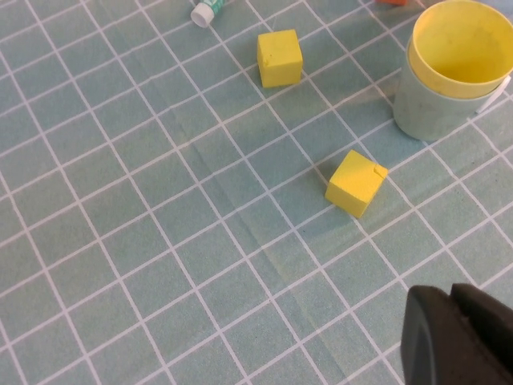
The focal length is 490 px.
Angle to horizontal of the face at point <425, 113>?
84 degrees

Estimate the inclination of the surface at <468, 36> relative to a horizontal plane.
82 degrees

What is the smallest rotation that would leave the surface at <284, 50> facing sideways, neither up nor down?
87 degrees

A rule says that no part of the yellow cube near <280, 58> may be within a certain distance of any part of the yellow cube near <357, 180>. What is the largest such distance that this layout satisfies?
9.4 cm

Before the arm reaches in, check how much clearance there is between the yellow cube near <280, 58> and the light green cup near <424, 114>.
8.2 cm

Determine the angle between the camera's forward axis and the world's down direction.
22 degrees

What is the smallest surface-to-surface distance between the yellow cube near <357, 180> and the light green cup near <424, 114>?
4.9 cm

